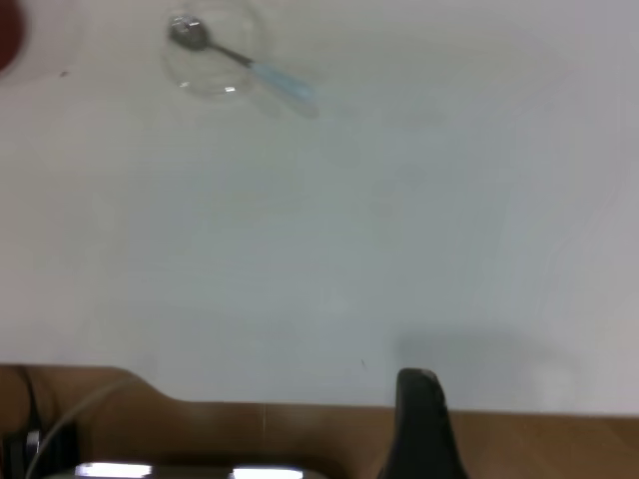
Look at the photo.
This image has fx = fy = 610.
(1) Find the distance between the point at (306, 399) and the camera.
Solution: 18.5 in
(2) What is the depth value of the point at (124, 190)?
Solution: 19.7 in
(3) Tell me the distance from the camera to the point at (520, 408).
Solution: 18.2 in
(4) What's the depth to the point at (245, 108)?
Solution: 19.8 in
(5) I'm checking: the point at (362, 386) further than 9.2 in from the camera?
Solution: Yes
